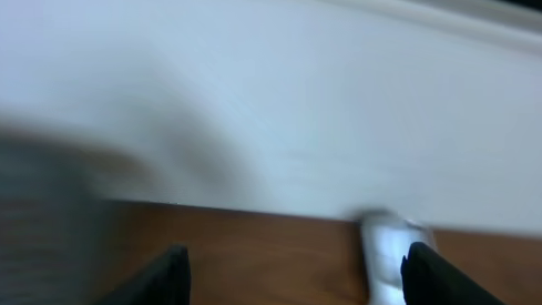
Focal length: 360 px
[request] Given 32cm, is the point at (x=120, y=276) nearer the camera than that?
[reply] No.
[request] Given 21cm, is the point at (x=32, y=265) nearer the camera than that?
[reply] No.
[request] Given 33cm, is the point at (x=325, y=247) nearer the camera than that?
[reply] No.
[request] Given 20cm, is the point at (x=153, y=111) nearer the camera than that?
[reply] No.
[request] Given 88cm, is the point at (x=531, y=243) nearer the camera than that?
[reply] Yes.
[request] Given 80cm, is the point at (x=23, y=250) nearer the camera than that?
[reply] Yes.
